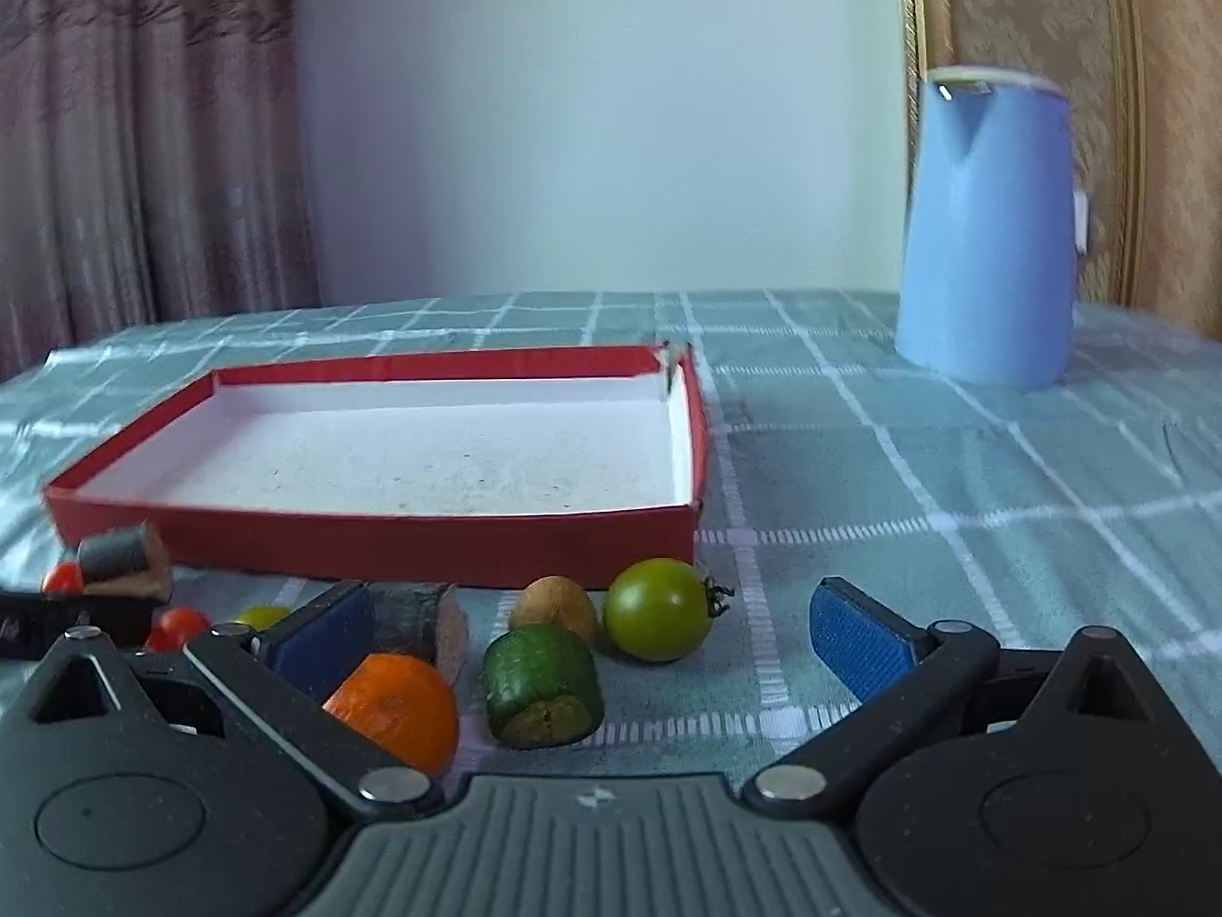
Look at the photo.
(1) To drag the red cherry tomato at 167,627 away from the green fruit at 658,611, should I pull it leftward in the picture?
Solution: Yes.
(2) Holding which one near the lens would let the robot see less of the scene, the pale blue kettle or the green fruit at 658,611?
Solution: The pale blue kettle.
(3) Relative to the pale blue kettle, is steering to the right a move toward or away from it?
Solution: Toward.
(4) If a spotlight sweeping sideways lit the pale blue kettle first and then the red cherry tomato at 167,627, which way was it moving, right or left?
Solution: Left.
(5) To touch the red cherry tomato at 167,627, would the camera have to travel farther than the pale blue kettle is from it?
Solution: No.
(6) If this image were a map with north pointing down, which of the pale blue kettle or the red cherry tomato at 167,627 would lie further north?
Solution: The red cherry tomato.
